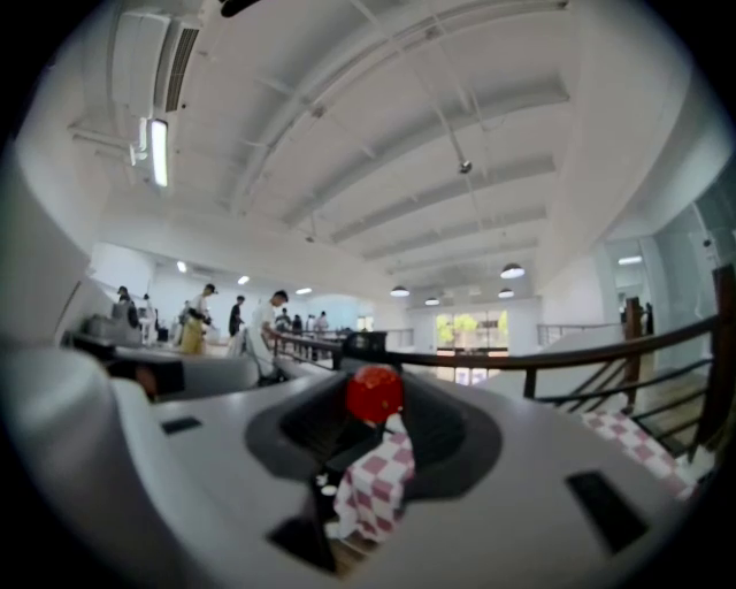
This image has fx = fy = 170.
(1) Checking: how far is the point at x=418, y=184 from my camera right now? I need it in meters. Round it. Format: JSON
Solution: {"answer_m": 3.06}
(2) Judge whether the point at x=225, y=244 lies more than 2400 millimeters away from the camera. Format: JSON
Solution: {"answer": true}
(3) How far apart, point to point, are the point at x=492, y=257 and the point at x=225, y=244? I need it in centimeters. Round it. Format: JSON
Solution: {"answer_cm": 747}
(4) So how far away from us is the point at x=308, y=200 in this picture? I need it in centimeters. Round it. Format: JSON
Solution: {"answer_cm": 341}
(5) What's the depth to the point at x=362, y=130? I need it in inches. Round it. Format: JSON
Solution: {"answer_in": 75}
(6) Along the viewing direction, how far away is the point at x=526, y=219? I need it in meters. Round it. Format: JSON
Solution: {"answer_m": 3.18}
